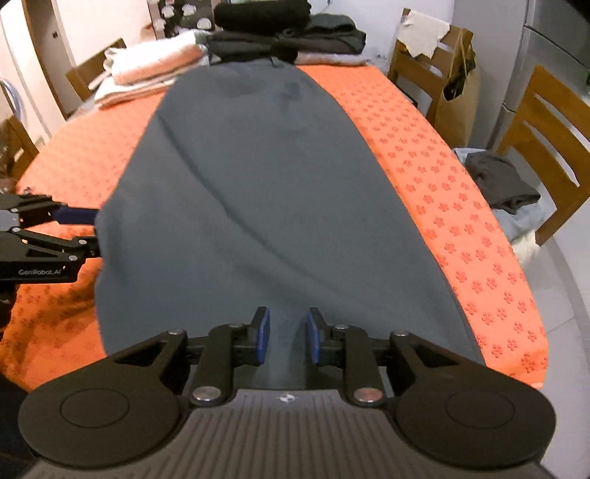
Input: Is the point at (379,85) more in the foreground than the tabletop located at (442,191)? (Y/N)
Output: N
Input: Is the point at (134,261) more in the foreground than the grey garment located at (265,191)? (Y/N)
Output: Y
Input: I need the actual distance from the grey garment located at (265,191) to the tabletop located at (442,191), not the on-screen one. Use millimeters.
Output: 185
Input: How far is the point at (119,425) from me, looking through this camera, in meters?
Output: 0.039
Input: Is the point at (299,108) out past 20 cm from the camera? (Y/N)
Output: Y
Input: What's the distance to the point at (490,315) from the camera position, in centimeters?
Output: 17.6
